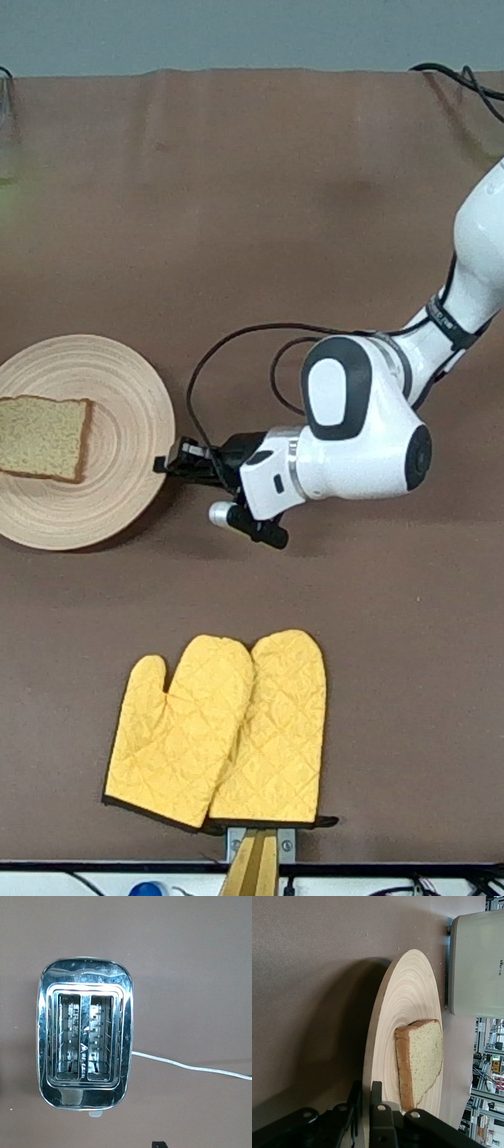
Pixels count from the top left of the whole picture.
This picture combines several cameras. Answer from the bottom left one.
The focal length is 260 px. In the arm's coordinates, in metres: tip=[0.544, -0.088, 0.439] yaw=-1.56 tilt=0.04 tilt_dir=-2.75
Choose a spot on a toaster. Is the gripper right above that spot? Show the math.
Toaster: at (84, 1044)
Spot straight below the gripper: (81, 1064)
Gap right in the image: about 0.005 m
Gap up in the image: about 0.032 m
Image right, in the arm's axes = (cos(yaw), sin(yaw)) = (cos(-1.56), sin(-1.56)) = (0.011, -1.000)
Image up, in the arm's axes = (-sin(yaw), cos(yaw)) = (1.000, 0.011)
Move = gap right * image right + gap up * image up = 0.005 * (0.011, -1.000) + 0.032 * (1.000, 0.011) = (0.032, -0.005) m
Goal = tip + move = (0.544, -0.088) + (0.032, -0.005) = (0.576, -0.093) m
Length of the move = sqrt(0.032^2 + (-0.005)^2) = 0.032 m
Lined up (within 0.02 m)? 0.032 >= 0.02, so no
